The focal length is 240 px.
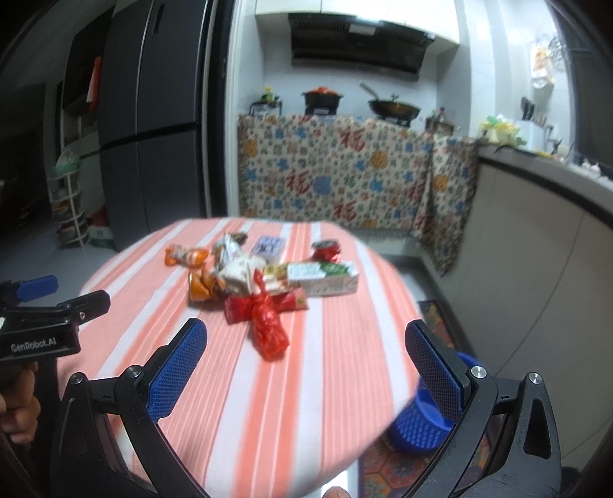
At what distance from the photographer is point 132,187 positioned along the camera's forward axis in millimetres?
1062

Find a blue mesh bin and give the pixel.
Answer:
(425, 421)

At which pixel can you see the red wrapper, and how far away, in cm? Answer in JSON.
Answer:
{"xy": [268, 330], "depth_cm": 29.2}

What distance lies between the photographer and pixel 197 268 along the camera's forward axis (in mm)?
434

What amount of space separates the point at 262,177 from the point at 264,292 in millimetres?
873

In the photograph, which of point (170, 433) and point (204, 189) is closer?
point (170, 433)

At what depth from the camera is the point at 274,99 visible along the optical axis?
50.68 inches

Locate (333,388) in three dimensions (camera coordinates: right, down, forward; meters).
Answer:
(0.037, 0.165, 0.249)

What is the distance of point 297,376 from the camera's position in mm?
267

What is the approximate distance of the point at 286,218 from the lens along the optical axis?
117.8cm

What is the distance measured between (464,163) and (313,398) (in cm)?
96.2

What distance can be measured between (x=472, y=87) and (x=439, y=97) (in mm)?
414

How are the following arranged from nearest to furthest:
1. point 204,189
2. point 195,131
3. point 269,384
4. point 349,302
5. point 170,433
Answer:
point 170,433
point 269,384
point 349,302
point 195,131
point 204,189

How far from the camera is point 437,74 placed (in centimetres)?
111.4

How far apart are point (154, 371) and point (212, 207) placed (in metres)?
1.157

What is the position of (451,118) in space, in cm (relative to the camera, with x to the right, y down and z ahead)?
(92.8, -83.7, 108.1)

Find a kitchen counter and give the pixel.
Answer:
(536, 238)

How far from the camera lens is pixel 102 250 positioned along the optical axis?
1.332 meters

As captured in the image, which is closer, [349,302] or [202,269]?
[349,302]

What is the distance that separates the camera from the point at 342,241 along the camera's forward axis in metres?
0.556
